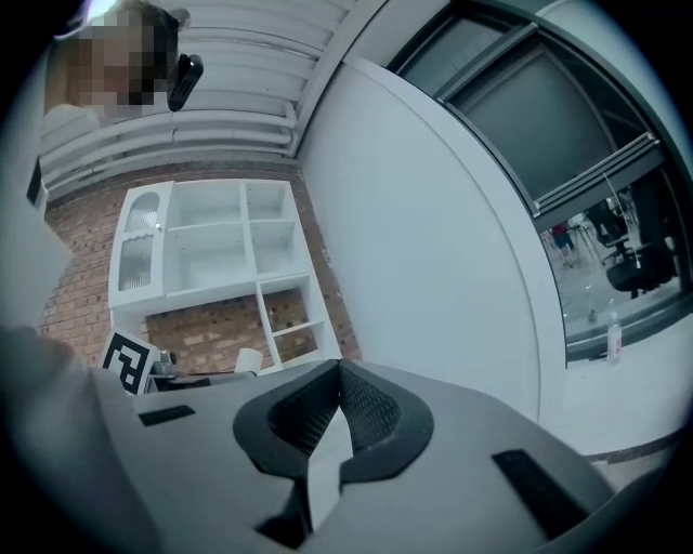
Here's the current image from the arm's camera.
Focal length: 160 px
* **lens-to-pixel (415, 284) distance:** 71.8 cm
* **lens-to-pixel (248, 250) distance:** 71.6 cm
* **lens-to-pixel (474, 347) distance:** 51.9 cm
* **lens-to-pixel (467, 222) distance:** 49.9 cm
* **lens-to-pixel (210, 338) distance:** 70.7 cm
